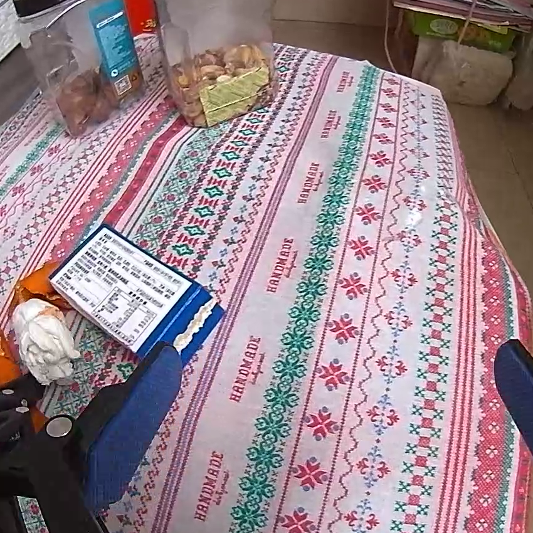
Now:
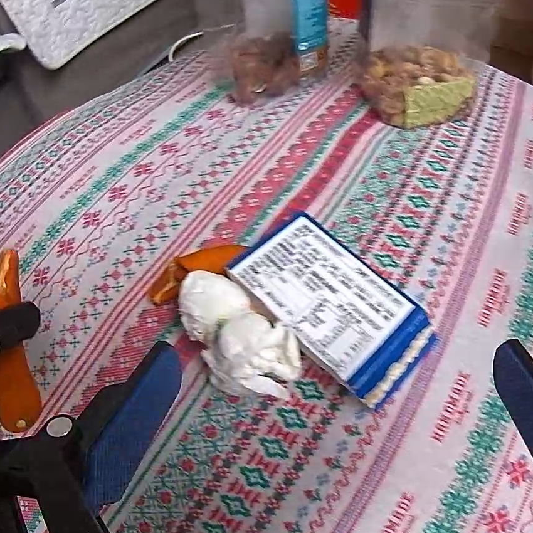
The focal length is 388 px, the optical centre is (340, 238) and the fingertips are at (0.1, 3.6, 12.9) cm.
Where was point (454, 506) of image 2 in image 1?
[262, 461]
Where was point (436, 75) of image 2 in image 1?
[234, 71]
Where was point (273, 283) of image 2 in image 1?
[80, 284]
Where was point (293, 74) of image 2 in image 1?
[111, 100]
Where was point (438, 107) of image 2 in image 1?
[234, 101]
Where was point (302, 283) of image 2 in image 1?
[102, 280]
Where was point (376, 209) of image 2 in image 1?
[176, 206]
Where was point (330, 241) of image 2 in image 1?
[123, 242]
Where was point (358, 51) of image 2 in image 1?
[167, 65]
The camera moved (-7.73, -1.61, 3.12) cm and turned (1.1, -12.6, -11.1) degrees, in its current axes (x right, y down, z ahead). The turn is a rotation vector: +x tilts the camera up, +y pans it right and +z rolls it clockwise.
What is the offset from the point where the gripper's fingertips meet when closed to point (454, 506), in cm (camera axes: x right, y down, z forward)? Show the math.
Same point in image 1: (262, 461)
Lens distortion: too large to triangulate
Depth by eye: about 14.4 cm
Right of the camera: about 5.4 cm
Down from the camera: about 12.6 cm
Offset = (right, down, depth) - fingertips = (5.4, 12.6, 14.4) - (0.1, 3.6, 12.9) = (5.3, 9.0, 1.5) cm
Between the fingers? no
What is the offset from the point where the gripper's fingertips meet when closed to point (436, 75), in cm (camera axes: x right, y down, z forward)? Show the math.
Same point in image 1: (234, 71)
Lens distortion: too large to triangulate
Depth by eye: about 27.4 cm
Right of the camera: about 7.4 cm
Down from the camera: about -12.6 cm
Offset = (right, down, depth) - fingertips = (7.4, -12.6, 27.4) - (0.1, 3.6, 12.9) = (7.3, -16.2, 14.5) cm
Between the fingers? no
